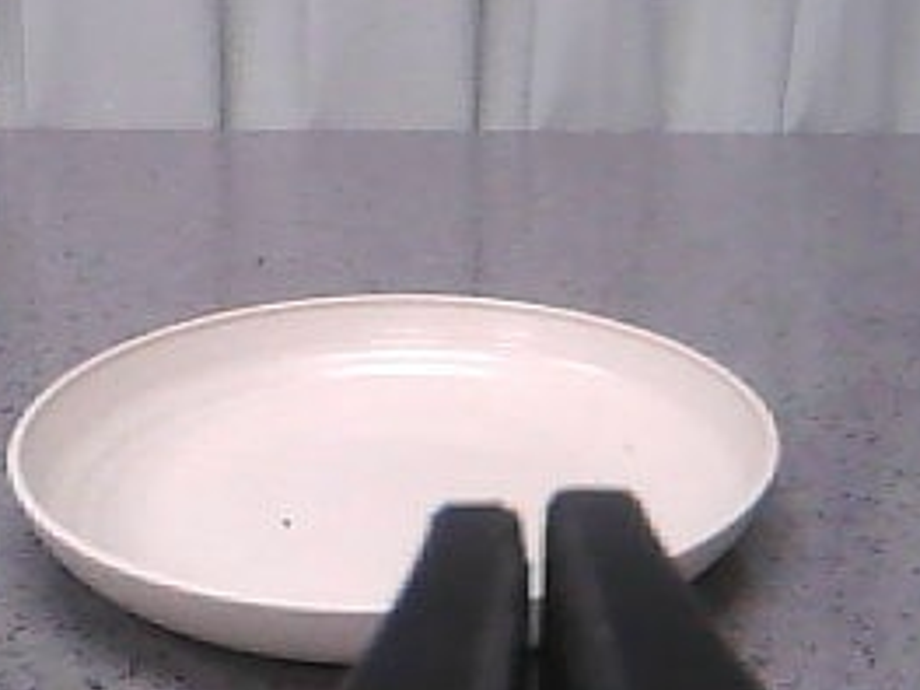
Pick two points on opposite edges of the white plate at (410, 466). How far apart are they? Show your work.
Actual size ≈ 19.2 cm
Edges: (34, 529), (769, 407)
Size in pixels = √((769 - 34)² + (529 - 407)²) = 745 px
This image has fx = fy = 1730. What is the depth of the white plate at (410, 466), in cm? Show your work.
Depth = focal length × actual size / size in pixels = 1730 × 19.2 / 745 = 44.6 cm
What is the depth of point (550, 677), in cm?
9.8
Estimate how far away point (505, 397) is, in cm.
51.2
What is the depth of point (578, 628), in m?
0.10
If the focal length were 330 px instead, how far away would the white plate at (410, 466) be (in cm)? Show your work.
Depth = focal length × actual size / size in pixels = 330 × 19.2 / 745 = 8.5 cm
